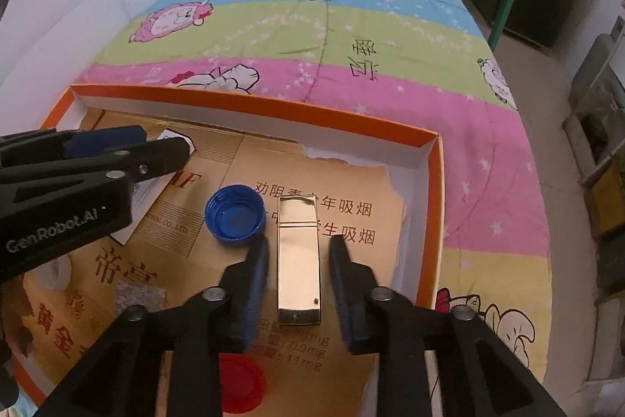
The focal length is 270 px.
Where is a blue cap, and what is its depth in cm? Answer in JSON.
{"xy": [236, 213], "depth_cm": 13.2}
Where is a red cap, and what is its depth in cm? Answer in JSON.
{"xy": [243, 381], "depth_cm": 8.8}
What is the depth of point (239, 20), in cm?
25.8
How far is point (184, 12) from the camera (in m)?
0.294
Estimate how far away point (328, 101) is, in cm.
18.5
